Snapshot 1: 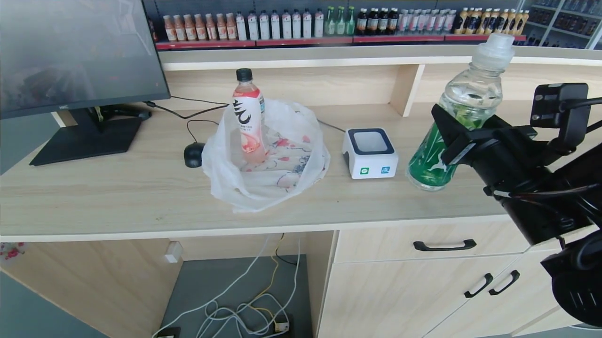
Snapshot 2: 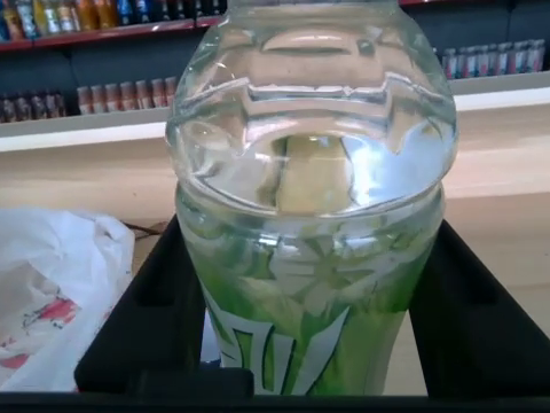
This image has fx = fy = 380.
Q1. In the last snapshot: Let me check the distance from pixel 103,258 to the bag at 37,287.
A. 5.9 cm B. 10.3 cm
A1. B. 10.3 cm

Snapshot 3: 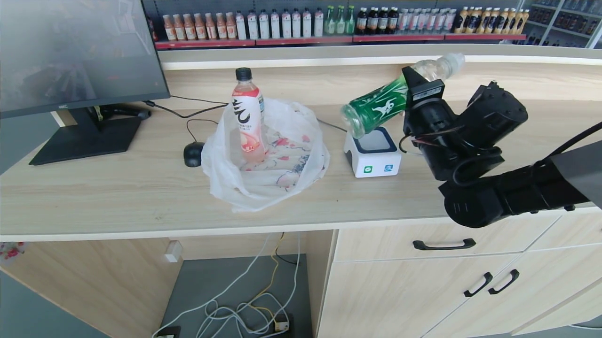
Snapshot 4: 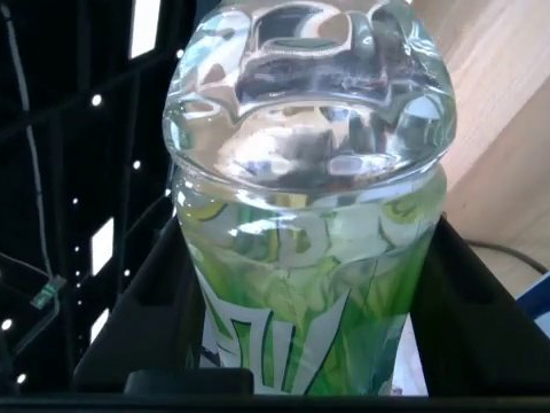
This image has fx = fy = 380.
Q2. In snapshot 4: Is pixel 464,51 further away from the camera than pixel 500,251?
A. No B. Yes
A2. B. Yes

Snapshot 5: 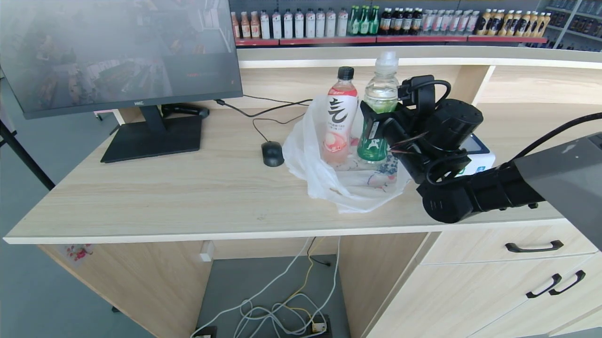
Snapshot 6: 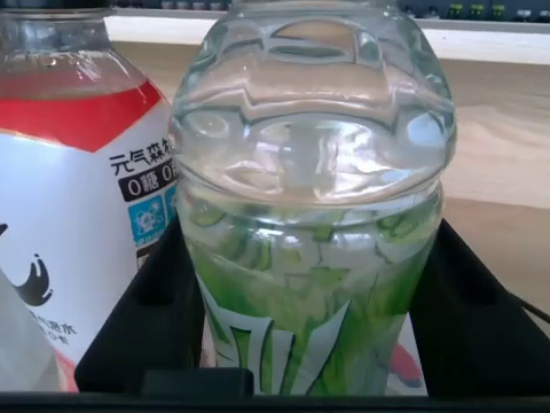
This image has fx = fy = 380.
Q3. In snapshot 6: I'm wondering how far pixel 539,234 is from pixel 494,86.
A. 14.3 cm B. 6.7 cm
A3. A. 14.3 cm

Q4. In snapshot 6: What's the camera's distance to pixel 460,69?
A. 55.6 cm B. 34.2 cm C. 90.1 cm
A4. B. 34.2 cm

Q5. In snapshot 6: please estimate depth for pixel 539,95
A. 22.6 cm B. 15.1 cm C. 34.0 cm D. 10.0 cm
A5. C. 34.0 cm

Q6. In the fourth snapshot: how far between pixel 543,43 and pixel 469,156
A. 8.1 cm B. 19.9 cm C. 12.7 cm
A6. C. 12.7 cm

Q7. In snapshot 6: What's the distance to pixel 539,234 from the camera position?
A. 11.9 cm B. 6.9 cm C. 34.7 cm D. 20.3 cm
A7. C. 34.7 cm

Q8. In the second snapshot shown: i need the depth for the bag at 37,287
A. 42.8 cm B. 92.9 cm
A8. A. 42.8 cm

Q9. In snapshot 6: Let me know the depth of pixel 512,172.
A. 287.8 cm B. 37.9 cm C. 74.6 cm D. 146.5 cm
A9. B. 37.9 cm

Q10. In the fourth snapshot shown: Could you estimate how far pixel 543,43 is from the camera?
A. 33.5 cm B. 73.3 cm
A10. A. 33.5 cm

